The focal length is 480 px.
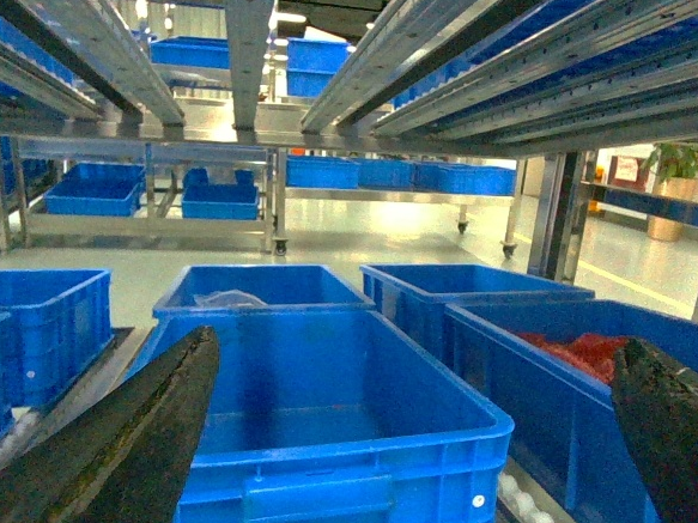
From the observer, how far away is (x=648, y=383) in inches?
3.43

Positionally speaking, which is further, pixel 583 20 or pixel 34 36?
pixel 34 36

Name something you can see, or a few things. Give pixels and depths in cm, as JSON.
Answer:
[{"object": "empty blue crate", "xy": [320, 407], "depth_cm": 75.2}]

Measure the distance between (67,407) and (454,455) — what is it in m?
0.67

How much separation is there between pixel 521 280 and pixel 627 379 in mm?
1055

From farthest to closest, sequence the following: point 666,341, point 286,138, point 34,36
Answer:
point 286,138, point 666,341, point 34,36

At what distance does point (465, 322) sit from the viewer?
73.4cm

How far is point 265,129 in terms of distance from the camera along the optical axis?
1074mm

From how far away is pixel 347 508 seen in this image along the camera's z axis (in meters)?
0.33

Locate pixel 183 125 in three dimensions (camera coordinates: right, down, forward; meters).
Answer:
(-0.364, -0.300, 1.044)

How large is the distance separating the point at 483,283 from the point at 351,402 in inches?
24.46

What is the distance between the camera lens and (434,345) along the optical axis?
0.85m

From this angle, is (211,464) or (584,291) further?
(584,291)

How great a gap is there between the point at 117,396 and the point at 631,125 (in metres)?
0.95

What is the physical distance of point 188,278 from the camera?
3.436 feet

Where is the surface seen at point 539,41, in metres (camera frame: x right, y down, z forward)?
(0.200, -0.232, 0.496)

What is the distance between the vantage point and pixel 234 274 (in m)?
1.13

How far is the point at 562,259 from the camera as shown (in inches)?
44.44
